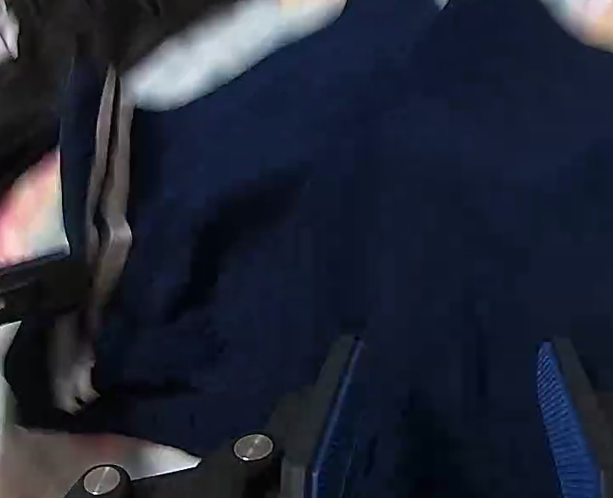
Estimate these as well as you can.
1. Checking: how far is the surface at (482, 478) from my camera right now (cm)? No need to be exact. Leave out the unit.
13
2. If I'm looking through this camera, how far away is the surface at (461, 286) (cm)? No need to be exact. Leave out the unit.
16
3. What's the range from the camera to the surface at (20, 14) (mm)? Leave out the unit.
429
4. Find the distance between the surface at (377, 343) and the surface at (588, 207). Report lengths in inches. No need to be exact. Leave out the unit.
3
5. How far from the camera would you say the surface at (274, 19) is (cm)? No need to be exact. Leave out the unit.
35
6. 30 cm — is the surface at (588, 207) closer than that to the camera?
Yes.
